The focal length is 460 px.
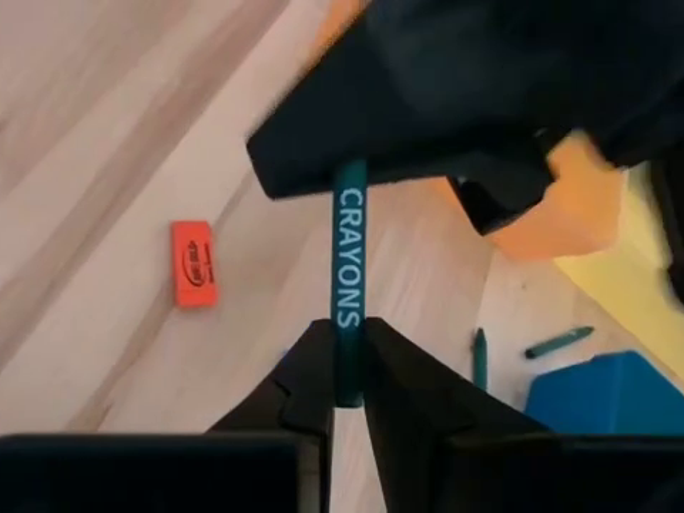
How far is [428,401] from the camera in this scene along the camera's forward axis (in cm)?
6.8

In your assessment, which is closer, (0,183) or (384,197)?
(0,183)

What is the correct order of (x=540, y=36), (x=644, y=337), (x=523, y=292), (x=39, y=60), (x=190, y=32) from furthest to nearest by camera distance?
(x=644, y=337) → (x=523, y=292) → (x=190, y=32) → (x=39, y=60) → (x=540, y=36)

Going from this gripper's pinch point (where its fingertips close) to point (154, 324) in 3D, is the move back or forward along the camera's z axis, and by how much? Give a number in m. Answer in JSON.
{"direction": "forward", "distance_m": 0.111}

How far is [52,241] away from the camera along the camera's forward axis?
20.7cm

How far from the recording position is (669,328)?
0.41m

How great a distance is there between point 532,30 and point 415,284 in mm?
236

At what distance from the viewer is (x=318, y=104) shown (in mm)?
100

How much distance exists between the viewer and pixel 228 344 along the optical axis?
23.8 centimetres

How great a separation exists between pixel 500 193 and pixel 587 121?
0.141 feet

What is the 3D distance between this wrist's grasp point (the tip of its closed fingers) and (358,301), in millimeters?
12

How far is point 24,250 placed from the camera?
200mm

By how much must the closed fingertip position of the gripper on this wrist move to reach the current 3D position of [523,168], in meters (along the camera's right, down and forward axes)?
(0.047, -0.042, 0.016)

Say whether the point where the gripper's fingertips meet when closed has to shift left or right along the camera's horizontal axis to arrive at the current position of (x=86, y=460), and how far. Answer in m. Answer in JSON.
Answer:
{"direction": "left", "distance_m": 0.020}

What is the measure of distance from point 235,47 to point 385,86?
24.3cm

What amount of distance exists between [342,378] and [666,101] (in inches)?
3.94

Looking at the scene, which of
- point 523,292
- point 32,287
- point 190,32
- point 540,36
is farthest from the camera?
point 523,292

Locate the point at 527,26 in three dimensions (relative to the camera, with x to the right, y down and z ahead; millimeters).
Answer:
(36, -45, 93)

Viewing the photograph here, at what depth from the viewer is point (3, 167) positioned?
0.671 feet

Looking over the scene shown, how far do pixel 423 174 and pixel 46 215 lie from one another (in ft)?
0.60

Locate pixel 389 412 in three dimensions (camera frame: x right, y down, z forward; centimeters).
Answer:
(0.8, 2.7, 7.9)

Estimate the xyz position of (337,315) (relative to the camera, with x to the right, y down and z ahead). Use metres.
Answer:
(-0.001, 0.013, 0.103)

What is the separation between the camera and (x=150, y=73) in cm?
26.2

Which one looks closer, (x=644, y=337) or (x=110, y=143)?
(x=110, y=143)

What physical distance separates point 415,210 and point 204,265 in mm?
168

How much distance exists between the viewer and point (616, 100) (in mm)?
93

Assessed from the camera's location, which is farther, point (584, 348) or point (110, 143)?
point (584, 348)
